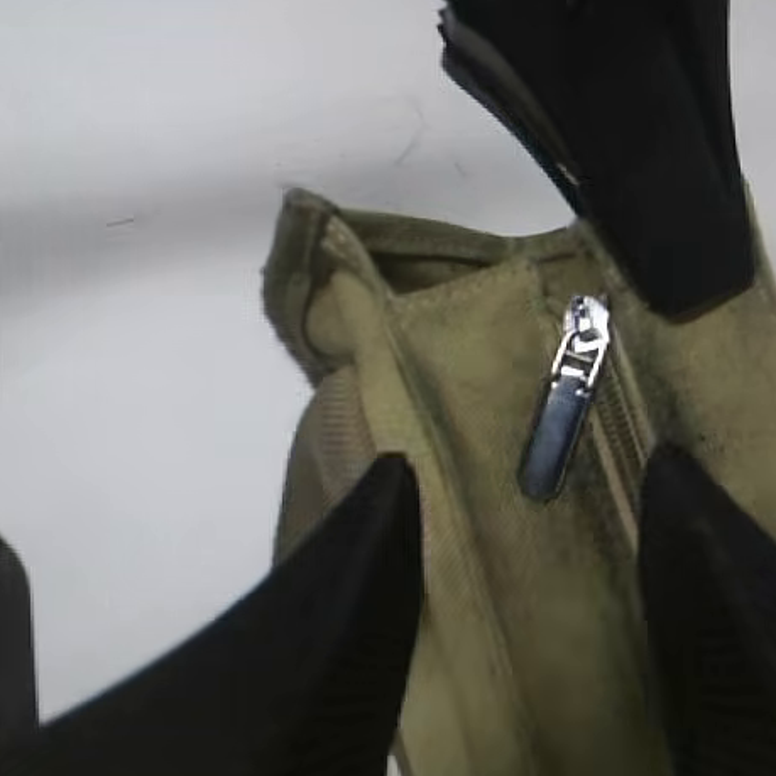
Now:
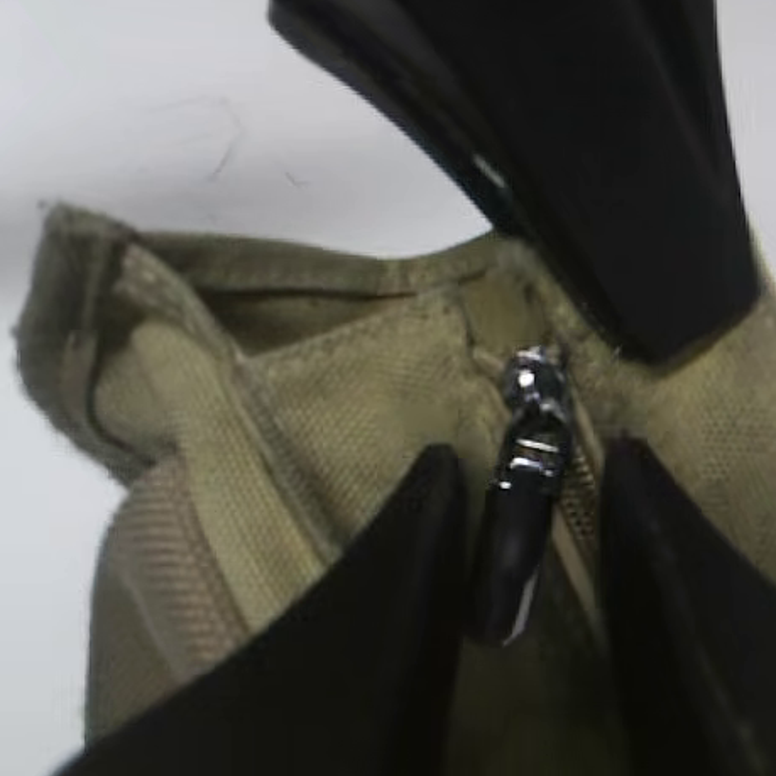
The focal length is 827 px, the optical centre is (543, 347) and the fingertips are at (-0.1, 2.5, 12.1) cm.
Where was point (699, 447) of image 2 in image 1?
[706, 378]
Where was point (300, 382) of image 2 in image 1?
[428, 315]
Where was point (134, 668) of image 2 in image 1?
[310, 510]
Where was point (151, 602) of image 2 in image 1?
[325, 458]
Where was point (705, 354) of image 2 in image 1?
[712, 312]
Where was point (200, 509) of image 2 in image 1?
[363, 398]
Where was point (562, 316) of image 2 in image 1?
[610, 275]
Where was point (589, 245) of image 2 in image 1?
[625, 229]
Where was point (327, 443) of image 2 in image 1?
[442, 357]
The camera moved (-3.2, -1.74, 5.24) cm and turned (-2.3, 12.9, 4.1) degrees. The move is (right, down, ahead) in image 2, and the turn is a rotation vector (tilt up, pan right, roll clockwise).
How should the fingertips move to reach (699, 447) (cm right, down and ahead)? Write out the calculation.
In image 1: (706, 378)
Lens distortion: small
Corrected for the turn = (706, 378) rotated by (2.3, -12.9, -4.1) degrees = (518, 340)
Disparity in x = 518 - 699 = -181 px
Pixels from centre = 518 - 543 = -25 px
Depth = (focal length * move right - pixels from centre * move ahead) / disparity = (827 * (-3.2) - (-25) * 5.24) / (-181) = (-2646.4 - (-131)) / (-181) = -2515.4 / (-181) = 13.9 cm
Right of the camera = (x - centre x) * depth / focal length = (699 - 543) * 13.9 / 827 = 2.6 cm
Down from the camera = (y - centre y) * depth / focal length = (447 - 347) * 13.9 / 827 = 1.7 cm
Offset = (right, down, depth) - fingertips = (2.6, 1.7, 13.9) - (-0.1, 2.5, 12.1) = (2.7, -0.8, 1.8) cm
Between the fingers? no
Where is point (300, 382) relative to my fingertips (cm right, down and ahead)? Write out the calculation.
In image 1: (428, 315)
Lens distortion: small
Corrected for the turn = (428, 315) rotated by (2.3, -12.9, -4.1) degrees = (225, 294)
Disparity in y = 294 - 382 = -88 px
Pixels from centre = 294 - 347 = -53 px
Depth = (focal length * move down - pixels from centre * move ahead) / disparity = (827 * (-1.74) - (-53) * 5.24) / (-88) = (-1438.98 - (-277.72)) / (-88) = -1161.26 / (-88) = 13.2 cm
Right of the camera = (x - centre x) * depth / focal length = (300 - 543) * 13.2 / 827 = -3.9 cm
Down from the camera = (y - centre y) * depth / focal length = (382 - 347) * 13.2 / 827 = 0.6 cm
Offset = (right, down, depth) - fingertips = (-3.9, 0.6, 13.2) - (-0.1, 2.5, 12.1) = (-3.8, -1.9, 1.1) cm
Between the fingers? no
